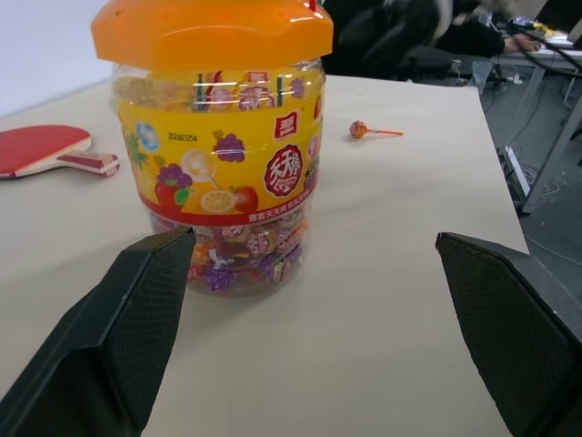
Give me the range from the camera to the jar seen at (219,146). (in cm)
19.6 centimeters

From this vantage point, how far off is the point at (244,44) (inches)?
6.7 inches

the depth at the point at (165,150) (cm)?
19.9 centimeters

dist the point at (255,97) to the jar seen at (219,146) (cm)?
3.2 centimeters

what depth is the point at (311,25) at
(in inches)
7.3 inches

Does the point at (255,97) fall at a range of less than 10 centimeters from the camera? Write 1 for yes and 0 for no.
0

